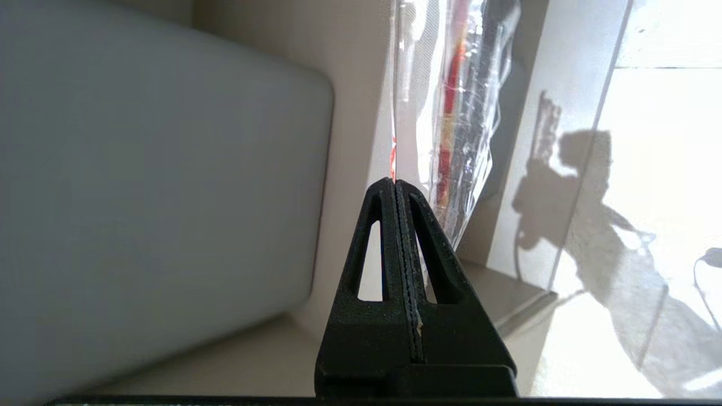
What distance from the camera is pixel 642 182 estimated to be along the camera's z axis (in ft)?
1.857

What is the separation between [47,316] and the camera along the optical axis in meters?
0.213

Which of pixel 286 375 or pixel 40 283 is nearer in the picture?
pixel 40 283

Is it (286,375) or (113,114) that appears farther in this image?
(286,375)

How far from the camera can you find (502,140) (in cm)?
66.7

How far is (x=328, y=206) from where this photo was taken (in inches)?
15.16

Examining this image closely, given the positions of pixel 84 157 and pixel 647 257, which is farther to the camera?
pixel 647 257

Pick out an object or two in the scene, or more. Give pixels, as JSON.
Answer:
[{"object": "clear crinkly packet", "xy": [451, 113]}]

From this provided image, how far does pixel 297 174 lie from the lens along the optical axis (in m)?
0.340

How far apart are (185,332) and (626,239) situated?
632 mm

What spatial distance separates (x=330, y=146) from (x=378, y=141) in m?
0.061

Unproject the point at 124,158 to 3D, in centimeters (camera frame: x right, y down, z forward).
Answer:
(-15.2, -3.1, 22.9)

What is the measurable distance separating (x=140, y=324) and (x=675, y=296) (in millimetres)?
685

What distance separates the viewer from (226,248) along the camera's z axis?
11.64 inches

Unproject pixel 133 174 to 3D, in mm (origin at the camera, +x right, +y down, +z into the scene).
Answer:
(-150, -21, 235)

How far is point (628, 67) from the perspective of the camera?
571 millimetres

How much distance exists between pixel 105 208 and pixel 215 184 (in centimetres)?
7.4

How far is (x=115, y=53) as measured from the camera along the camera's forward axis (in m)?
0.221
